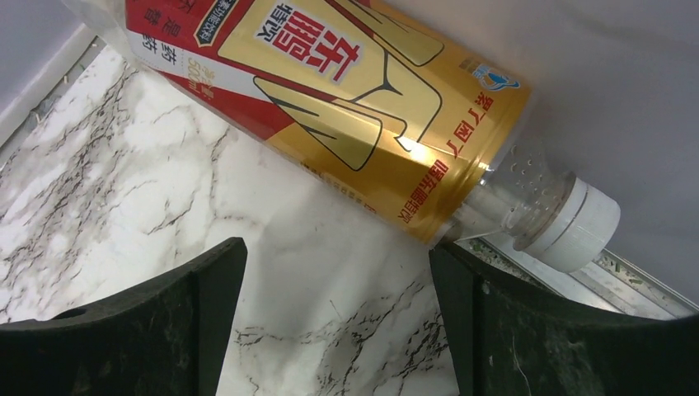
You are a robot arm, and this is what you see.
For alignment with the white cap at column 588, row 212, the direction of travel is right.
